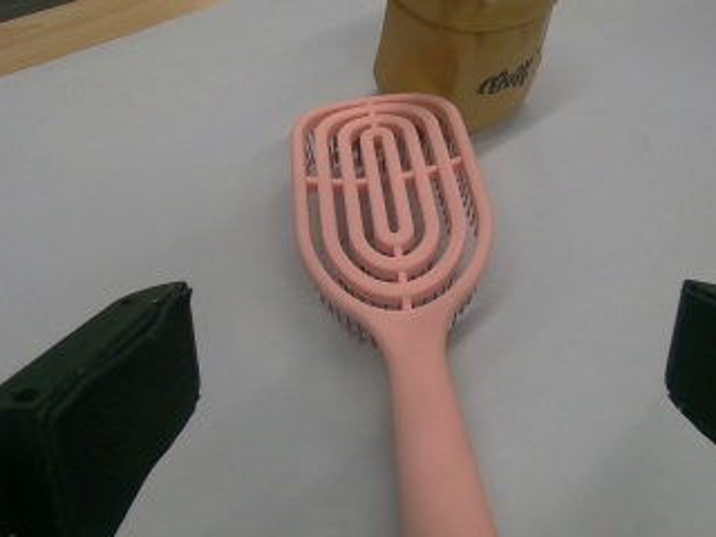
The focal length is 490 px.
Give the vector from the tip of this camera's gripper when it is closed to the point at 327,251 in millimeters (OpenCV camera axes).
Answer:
(-26, -14, 63)

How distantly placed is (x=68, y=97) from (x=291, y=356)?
0.660 feet

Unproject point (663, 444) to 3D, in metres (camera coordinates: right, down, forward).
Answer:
(0.109, 0.063, 0.168)

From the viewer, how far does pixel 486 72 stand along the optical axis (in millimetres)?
217

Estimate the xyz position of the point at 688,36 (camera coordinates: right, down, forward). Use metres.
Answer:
(0.215, -0.151, 0.305)

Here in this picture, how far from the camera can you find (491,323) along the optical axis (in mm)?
195

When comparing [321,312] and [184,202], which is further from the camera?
[184,202]

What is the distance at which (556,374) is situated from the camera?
0.182 m

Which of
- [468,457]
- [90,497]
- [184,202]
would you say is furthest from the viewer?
[184,202]

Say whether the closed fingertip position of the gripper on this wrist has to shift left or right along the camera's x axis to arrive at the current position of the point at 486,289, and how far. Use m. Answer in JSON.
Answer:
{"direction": "right", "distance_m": 0.039}

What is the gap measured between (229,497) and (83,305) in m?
0.100

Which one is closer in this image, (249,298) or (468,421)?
(468,421)

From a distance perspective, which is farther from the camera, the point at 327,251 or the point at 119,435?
the point at 327,251

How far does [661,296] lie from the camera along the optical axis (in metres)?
0.200

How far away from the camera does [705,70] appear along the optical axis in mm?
285

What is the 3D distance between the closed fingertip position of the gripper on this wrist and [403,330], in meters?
0.055

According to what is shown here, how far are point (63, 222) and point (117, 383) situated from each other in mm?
186

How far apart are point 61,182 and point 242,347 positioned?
0.129m

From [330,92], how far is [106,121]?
11.9 cm

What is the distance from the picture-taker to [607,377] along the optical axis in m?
0.182

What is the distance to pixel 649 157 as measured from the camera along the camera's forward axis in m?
0.245

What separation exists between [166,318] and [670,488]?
0.565ft

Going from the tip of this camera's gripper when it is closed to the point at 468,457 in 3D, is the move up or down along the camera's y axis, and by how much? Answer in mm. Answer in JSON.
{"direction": "down", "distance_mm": 49}

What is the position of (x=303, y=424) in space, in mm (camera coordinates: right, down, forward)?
(-19, 55, 174)

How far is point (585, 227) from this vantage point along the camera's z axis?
0.724 ft

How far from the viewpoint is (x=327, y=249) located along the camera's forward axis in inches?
6.91

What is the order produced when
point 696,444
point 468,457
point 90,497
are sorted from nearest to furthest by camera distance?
1. point 90,497
2. point 468,457
3. point 696,444
